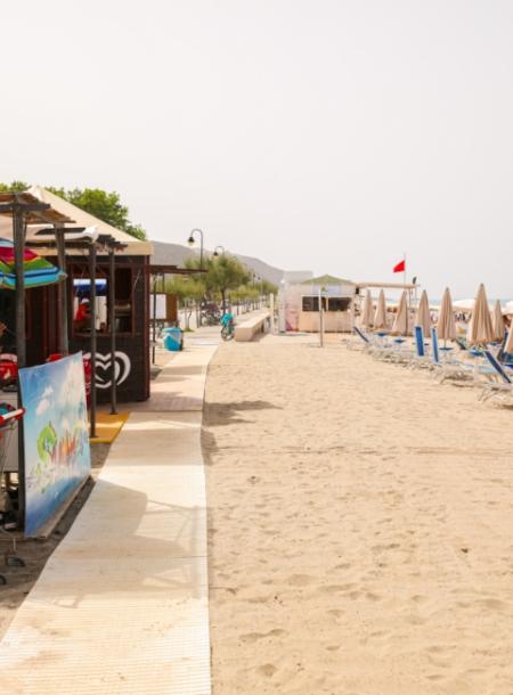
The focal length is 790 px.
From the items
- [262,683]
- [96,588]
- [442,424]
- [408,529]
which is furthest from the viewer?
[442,424]

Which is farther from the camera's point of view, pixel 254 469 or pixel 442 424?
pixel 442 424

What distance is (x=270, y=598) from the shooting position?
443 cm

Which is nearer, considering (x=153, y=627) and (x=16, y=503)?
(x=153, y=627)

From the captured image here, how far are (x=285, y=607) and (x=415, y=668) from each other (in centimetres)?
90

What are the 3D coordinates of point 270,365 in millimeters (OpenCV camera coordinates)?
(348, 432, 19422)

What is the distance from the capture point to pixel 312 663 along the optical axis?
11.9 ft

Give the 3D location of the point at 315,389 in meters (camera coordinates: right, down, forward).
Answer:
(1.07, 0.76, 14.45)

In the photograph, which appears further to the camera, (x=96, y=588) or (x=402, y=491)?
(x=402, y=491)

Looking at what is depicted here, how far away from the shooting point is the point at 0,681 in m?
3.40

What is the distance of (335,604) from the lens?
4.35 meters

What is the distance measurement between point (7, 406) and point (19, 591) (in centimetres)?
164

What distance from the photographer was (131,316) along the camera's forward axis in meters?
12.3

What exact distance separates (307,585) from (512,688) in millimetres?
1466

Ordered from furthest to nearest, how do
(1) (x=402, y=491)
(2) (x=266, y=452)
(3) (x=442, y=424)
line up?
(3) (x=442, y=424) → (2) (x=266, y=452) → (1) (x=402, y=491)

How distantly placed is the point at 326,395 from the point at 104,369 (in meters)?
3.82

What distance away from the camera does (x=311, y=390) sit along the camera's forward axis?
46.9 feet

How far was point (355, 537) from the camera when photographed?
559 cm

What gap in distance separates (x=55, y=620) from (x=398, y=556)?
2250 millimetres

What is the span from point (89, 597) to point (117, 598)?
0.16m

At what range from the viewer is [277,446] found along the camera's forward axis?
8.97m

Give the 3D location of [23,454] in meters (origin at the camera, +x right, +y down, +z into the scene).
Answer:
(-1.52, 0.70, 5.19)

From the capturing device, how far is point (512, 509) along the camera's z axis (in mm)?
6371
